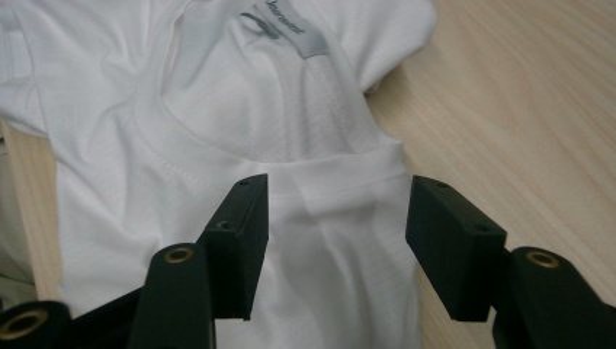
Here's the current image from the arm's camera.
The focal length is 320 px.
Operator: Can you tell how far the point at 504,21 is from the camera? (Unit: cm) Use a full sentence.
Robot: The camera depth at the point at 504,21 is 19.9cm.
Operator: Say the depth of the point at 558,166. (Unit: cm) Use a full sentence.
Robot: The point at 558,166 appears at a camera distance of 16.2cm.
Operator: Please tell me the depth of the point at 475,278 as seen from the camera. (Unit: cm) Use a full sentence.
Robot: From where the picture was taken, the point at 475,278 is about 6.9cm away.
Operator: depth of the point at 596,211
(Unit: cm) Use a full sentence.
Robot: The range from the camera to the point at 596,211 is 15.4cm.
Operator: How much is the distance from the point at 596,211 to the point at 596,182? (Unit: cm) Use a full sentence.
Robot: The distance from the point at 596,211 to the point at 596,182 is 1.5cm.
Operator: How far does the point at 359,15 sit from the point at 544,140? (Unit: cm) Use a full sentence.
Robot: Measured point to point, the point at 544,140 and the point at 359,15 are 12.4cm apart.
